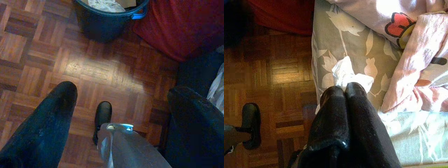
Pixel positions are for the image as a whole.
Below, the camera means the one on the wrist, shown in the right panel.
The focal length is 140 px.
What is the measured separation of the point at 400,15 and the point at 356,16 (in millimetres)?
67

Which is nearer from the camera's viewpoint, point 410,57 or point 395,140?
point 410,57

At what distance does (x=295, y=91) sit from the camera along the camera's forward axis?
677 mm

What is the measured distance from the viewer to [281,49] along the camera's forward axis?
2.240 ft

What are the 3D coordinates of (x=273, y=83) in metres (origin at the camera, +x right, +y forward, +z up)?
(-0.294, 0.666, 0.001)

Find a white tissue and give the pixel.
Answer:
(344, 71)

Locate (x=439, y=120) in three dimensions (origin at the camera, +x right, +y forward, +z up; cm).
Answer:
(18.2, 24.8, -6.4)

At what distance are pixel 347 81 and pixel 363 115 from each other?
0.04 m

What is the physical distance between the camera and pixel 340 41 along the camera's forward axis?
0.803 ft

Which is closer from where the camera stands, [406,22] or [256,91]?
[406,22]

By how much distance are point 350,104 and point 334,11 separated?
22.8cm

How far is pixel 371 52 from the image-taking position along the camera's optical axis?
0.804 feet

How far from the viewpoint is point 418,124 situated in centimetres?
24.2

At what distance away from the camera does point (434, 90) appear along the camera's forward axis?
0.775 feet

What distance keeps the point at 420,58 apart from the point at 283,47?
62.6cm

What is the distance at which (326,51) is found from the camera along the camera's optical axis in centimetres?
25.4

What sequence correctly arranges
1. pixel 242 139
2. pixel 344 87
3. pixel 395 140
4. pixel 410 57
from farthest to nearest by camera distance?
pixel 242 139, pixel 395 140, pixel 410 57, pixel 344 87

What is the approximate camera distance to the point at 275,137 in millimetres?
653
